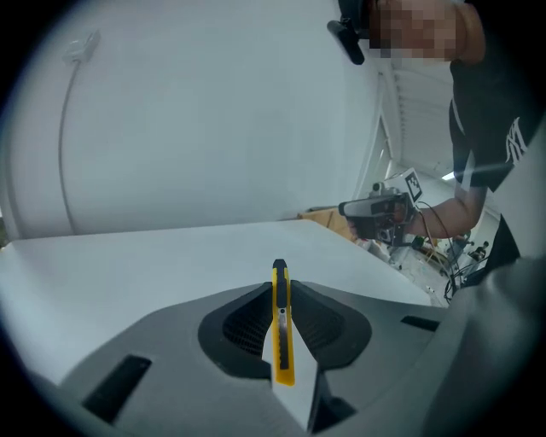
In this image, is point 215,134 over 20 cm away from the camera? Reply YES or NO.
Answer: YES.
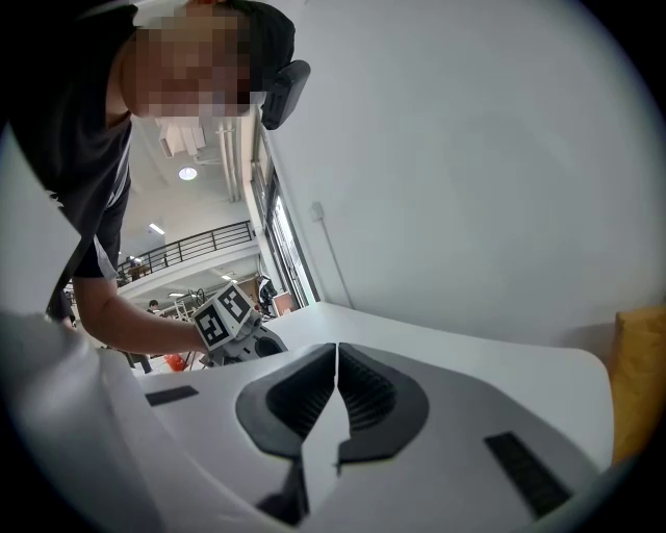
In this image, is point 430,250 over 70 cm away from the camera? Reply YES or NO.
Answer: NO.
